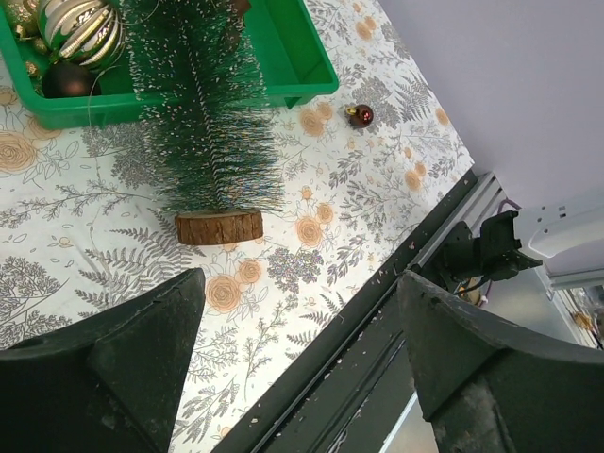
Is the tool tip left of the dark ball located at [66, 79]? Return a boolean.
False

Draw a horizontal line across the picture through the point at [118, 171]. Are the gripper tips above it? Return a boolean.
False.

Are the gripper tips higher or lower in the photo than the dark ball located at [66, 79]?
The gripper tips are lower in the photo.

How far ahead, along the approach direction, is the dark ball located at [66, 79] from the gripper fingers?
233 millimeters more.

